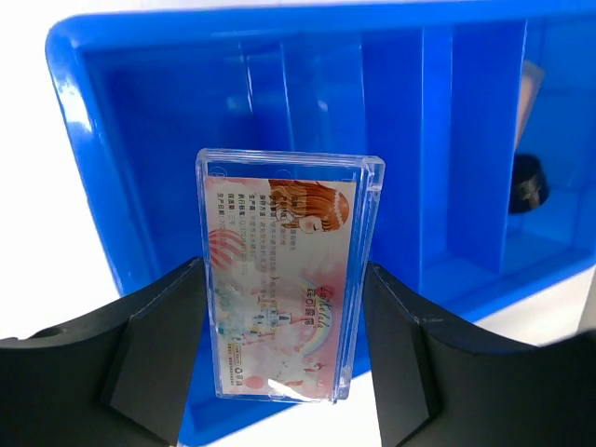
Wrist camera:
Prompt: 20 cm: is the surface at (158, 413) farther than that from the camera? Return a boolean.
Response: false

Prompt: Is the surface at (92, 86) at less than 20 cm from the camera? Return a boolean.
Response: true

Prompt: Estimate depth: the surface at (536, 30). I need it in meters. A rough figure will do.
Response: 0.29 m

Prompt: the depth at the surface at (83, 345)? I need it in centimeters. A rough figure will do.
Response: 6 cm

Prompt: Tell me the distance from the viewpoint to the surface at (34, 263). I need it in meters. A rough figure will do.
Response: 0.21 m

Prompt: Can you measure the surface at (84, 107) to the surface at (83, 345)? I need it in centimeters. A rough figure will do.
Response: 9 cm

